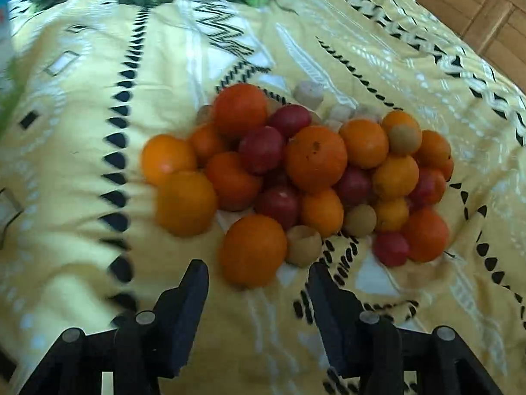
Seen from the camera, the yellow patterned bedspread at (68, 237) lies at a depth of 11.3 cm.
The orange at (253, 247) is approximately 3.2 cm in width.
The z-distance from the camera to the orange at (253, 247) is 12.9 cm.
